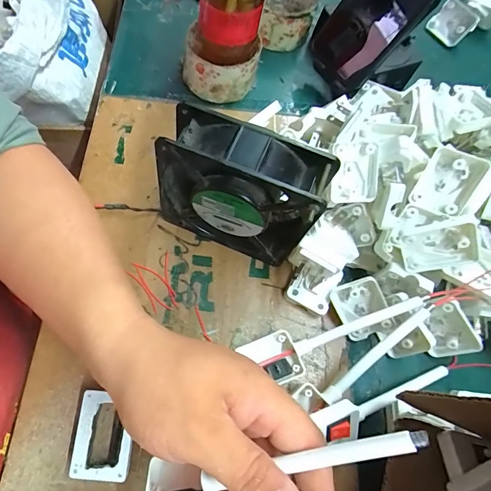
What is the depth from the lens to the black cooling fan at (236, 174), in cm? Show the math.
Edge pixels: (154, 143), (325, 209)
Real span across the view ≈ 14.8 cm
Span in the image = √((325 - 154)² + (209 - 143)²) = 183 px
Focal length ≈ 350 px
Depth = focal length · real span / span in the image = 350 · 14.8 / 183 = 28.3 cm
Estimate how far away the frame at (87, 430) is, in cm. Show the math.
Edge pixels: (104, 391), (90, 481)
Real span across the view ≈ 6.7 cm
Span in the image = √((104 - 90)² + (481 - 391)²) = 91 px
Depth = focal length · real span / span in the image = 350 · 6.7 / 91 = 25.8 cm
